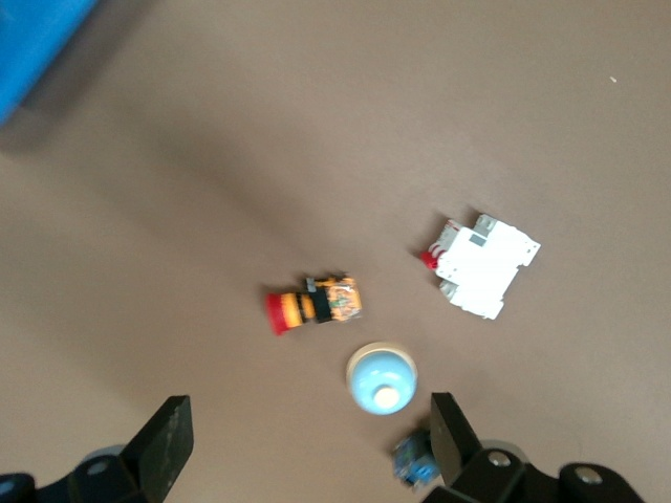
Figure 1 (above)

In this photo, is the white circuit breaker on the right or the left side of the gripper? right
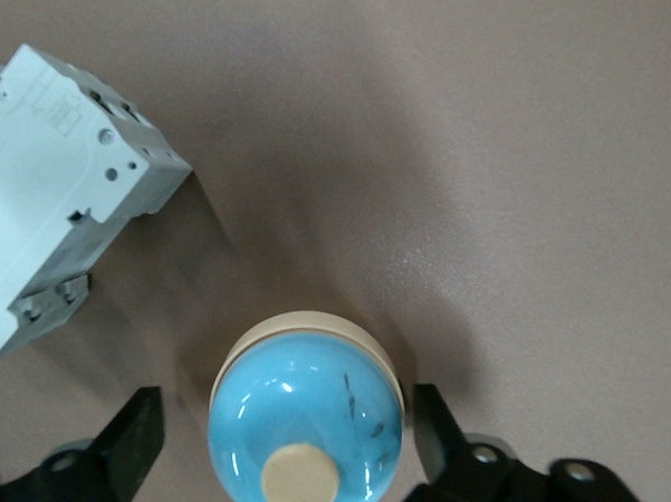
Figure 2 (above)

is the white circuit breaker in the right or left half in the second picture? left
